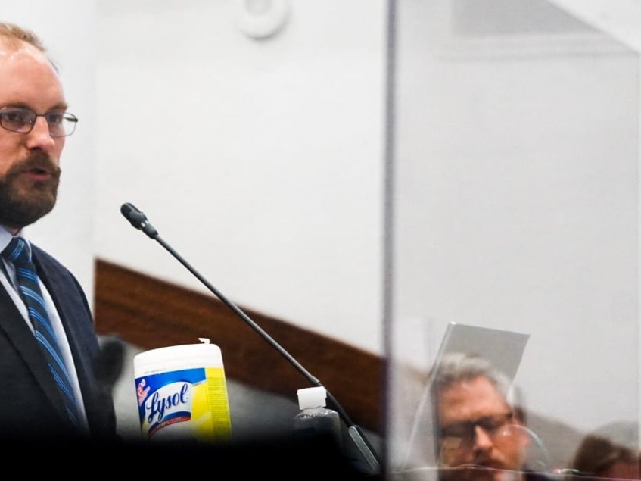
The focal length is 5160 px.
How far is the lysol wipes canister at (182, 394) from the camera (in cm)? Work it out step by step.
Edges: (200, 338), (200, 438)
Physical size ≈ 11.6 cm
Size in pixels = 438 − 338 = 100 px
Depth = focal length × physical size / size in pixels = 5160 × 11.6 / 100 = 598.6 cm
